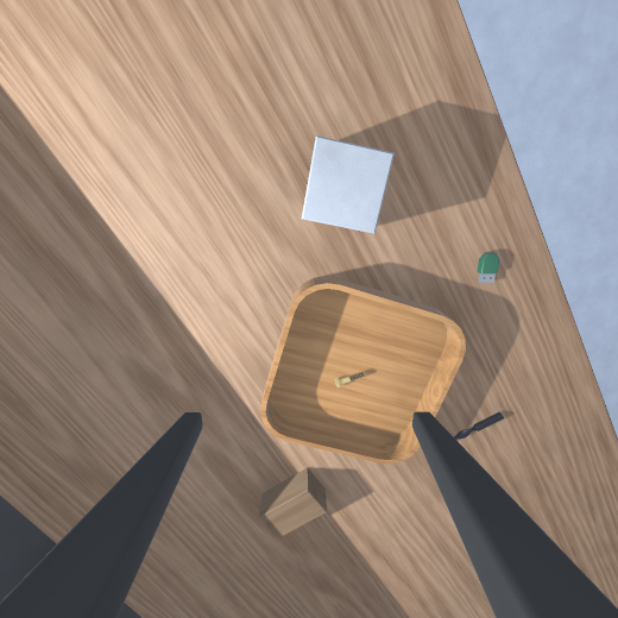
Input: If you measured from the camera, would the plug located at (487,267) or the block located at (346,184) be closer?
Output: the block
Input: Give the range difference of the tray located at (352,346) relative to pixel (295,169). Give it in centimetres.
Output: 4.4 cm
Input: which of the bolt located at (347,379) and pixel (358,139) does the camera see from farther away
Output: the bolt located at (347,379)
